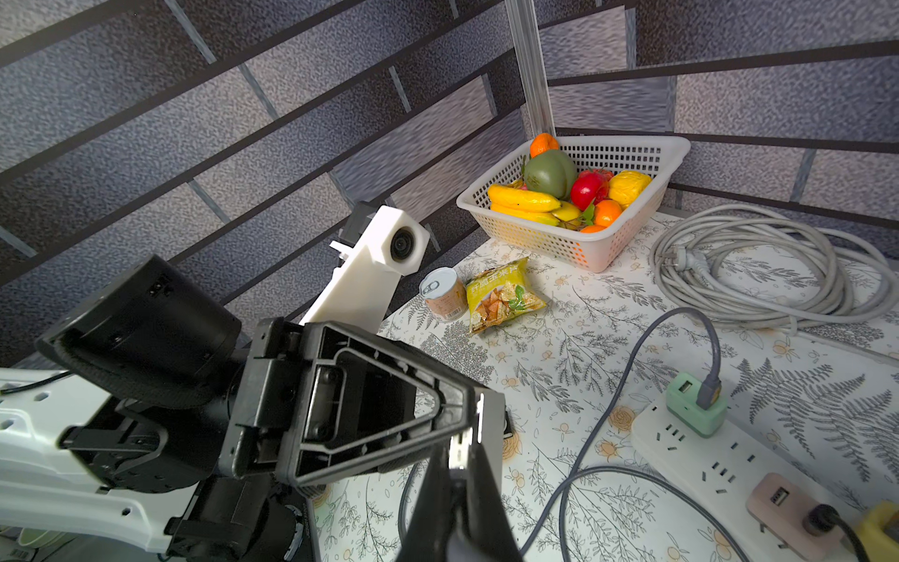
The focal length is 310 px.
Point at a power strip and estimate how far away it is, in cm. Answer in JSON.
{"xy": [716, 467], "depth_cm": 28.1}
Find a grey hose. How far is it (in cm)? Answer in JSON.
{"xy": [694, 287], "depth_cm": 41.4}
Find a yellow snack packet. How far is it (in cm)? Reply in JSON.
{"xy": [501, 297], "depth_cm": 51.3}
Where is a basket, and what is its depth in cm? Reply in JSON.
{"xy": [651, 155], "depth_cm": 55.2}
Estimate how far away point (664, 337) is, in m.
0.410
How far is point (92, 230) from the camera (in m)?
0.432
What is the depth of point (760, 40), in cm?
38.4
